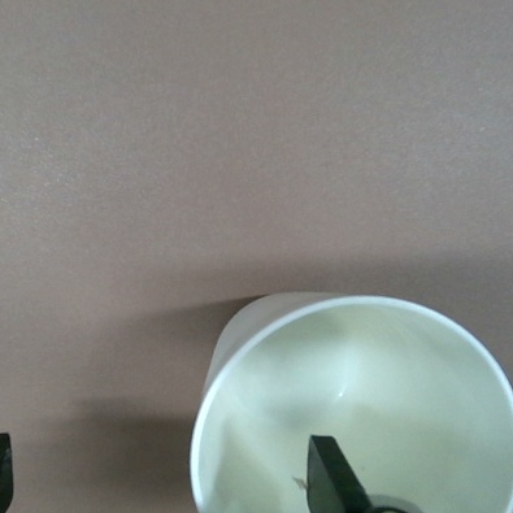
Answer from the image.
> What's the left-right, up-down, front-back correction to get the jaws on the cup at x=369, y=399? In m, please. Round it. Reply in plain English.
Seen from the gripper's frame, the fingertips reach the cup at x=369, y=399 by moving 0.08 meters right, 0.01 meters up and 0.02 meters forward.
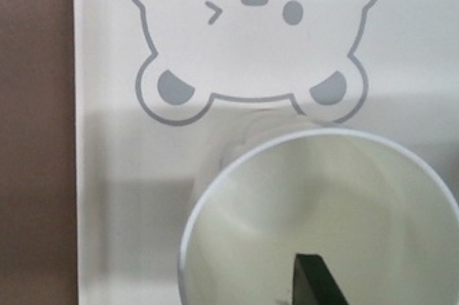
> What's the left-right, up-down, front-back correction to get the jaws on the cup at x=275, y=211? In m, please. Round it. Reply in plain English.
Seen from the gripper's frame, the fingertips reach the cup at x=275, y=211 by moving 0.05 meters right, 0.00 meters up and 0.06 meters forward.
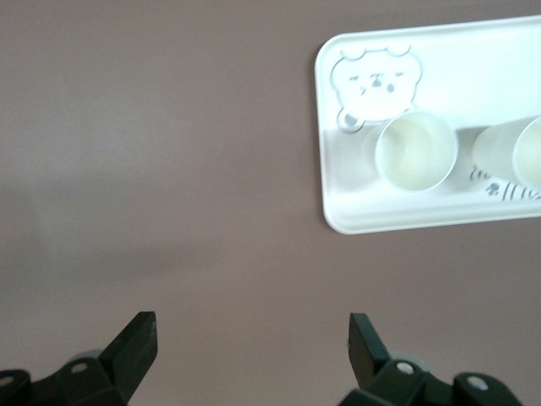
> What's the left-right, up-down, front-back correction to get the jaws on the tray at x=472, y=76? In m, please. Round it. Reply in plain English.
Seen from the gripper's frame, the fingertips reach the tray at x=472, y=76 by moving 0.23 meters right, 0.19 meters up and 0.22 meters forward.
